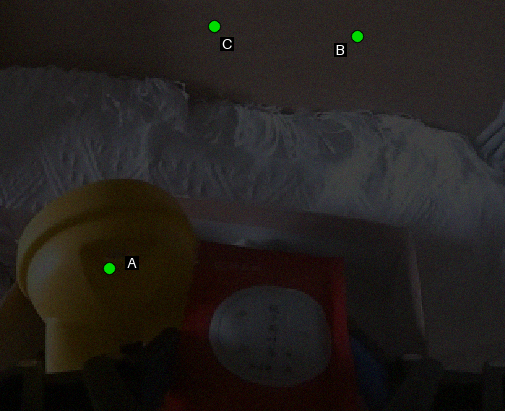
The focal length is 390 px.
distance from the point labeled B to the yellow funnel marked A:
21.5 centimeters
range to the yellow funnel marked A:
14.4 centimeters
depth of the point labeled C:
26.7 centimeters
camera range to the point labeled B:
25.0 centimeters
